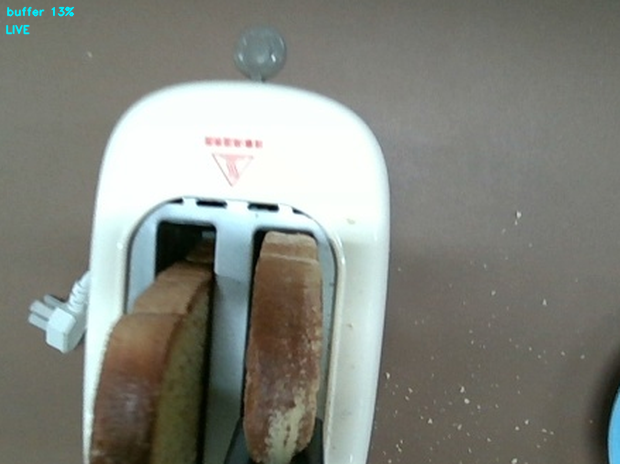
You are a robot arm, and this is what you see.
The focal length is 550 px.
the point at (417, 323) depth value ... 388 millimeters
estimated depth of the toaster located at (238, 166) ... 225 millimeters
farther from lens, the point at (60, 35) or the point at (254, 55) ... the point at (60, 35)
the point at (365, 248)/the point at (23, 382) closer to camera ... the point at (365, 248)
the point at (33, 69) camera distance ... 392 millimeters
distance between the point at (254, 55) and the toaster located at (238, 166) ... 55 millimeters
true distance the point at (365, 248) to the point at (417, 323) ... 182 millimeters
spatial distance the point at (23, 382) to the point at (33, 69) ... 231 millimeters
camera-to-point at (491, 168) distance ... 378 millimeters
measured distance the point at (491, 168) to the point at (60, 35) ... 318 millimeters
